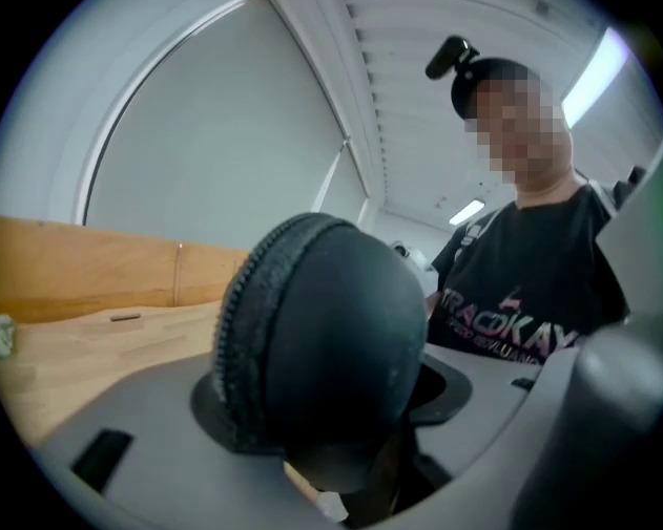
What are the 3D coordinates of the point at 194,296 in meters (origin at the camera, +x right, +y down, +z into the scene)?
(-0.643, 0.151, 0.608)

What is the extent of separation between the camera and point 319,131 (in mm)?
1184

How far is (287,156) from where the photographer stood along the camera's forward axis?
3.392 feet

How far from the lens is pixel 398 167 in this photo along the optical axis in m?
2.06

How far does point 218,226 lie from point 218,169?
1.044 feet

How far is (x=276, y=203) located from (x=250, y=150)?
1.428 ft

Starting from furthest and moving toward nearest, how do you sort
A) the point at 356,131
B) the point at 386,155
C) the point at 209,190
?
1. the point at 386,155
2. the point at 356,131
3. the point at 209,190

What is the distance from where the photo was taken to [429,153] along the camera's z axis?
153.8 cm

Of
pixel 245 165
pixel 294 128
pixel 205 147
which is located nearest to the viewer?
pixel 205 147

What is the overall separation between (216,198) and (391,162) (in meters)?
2.32

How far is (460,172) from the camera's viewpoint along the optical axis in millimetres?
1523

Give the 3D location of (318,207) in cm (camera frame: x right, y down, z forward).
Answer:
(-13.8, -62.9, 165.8)

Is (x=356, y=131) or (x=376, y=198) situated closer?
(x=356, y=131)

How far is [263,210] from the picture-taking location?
1059mm

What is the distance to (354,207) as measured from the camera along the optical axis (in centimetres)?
257.7

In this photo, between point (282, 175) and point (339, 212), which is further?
point (339, 212)

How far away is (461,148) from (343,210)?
1.70 metres

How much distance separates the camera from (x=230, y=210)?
83.6 cm

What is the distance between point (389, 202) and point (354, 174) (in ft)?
4.32

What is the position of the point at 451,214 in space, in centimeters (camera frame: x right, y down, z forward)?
(220.2, -92.5, 242.3)

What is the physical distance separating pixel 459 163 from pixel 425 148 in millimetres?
473

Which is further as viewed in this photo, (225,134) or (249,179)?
(249,179)

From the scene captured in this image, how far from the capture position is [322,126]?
1.17m
